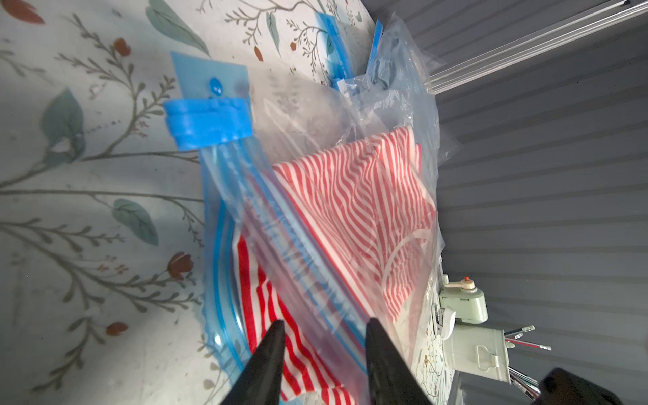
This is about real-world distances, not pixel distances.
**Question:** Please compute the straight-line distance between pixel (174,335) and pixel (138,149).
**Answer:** Roughly 82 millimetres.

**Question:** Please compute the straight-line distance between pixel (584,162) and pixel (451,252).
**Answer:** Roughly 329 millimetres.

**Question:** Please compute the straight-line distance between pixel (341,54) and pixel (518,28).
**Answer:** Roughly 506 millimetres.

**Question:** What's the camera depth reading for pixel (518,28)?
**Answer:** Roughly 500 millimetres.

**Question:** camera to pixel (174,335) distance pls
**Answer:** Roughly 105 millimetres.

